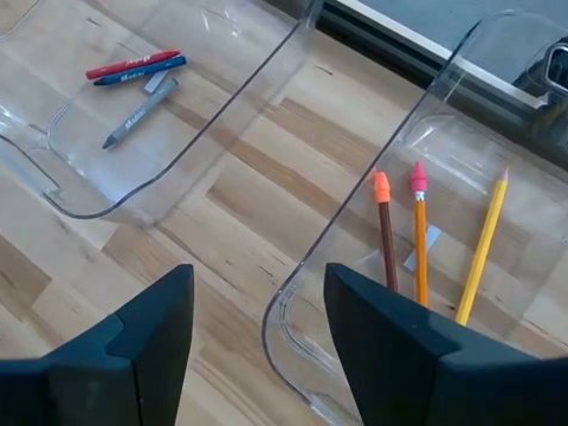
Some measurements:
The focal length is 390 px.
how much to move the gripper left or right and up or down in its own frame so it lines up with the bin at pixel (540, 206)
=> 23.8 cm right; 4.5 cm down
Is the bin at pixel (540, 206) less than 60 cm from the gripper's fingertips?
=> Yes
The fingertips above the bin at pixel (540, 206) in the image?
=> No
